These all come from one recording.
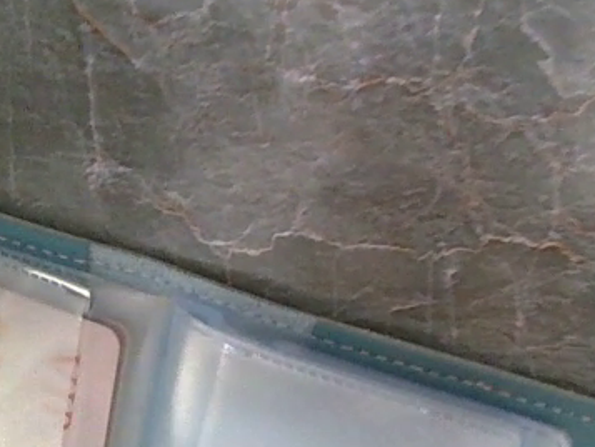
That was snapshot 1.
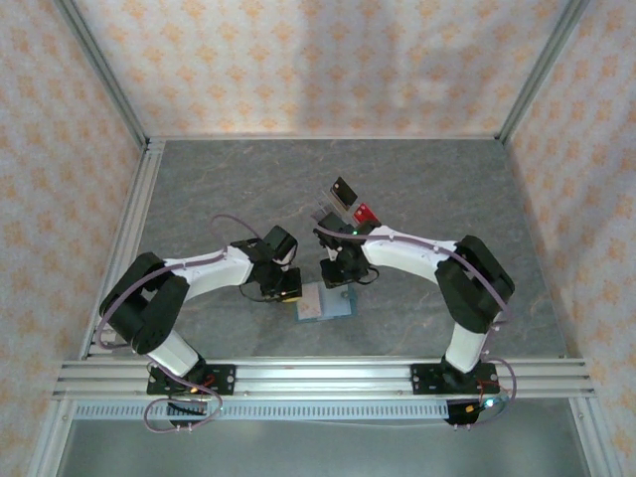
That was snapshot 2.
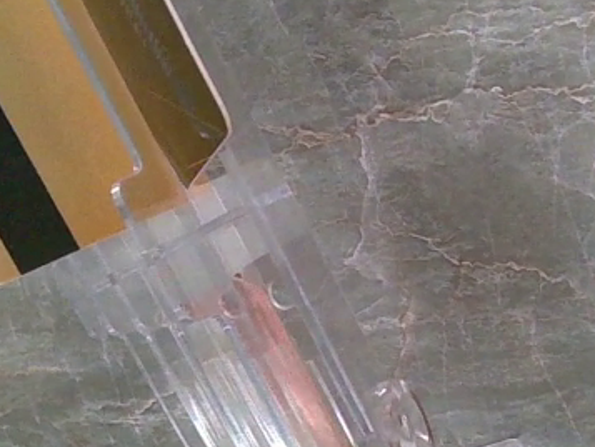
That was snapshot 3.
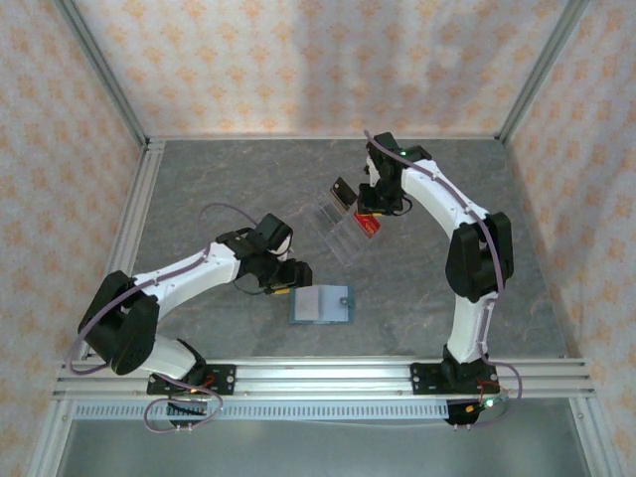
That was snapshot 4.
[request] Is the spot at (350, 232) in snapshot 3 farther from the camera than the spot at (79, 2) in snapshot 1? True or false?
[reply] True
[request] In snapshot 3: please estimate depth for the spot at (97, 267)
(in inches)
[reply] 9.0
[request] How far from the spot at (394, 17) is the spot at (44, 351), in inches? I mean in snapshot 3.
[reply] 6.6
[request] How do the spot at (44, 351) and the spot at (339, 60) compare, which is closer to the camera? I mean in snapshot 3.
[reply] spot at (339, 60)
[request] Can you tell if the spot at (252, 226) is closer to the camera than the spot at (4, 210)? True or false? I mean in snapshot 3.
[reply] False
